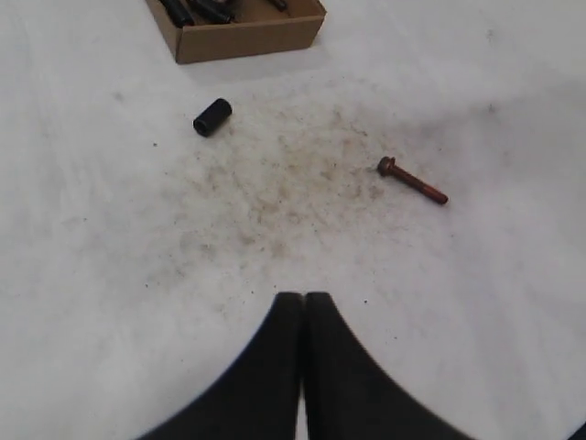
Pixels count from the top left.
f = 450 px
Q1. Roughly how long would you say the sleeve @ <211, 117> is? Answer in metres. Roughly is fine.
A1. around 0.04m

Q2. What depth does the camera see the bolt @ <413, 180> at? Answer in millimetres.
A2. around 428mm

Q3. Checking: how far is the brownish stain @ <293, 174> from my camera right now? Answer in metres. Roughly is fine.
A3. around 0.40m

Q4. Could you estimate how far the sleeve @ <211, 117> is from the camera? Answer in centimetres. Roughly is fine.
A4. around 38cm

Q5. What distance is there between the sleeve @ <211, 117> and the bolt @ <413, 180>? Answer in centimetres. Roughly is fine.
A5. around 20cm

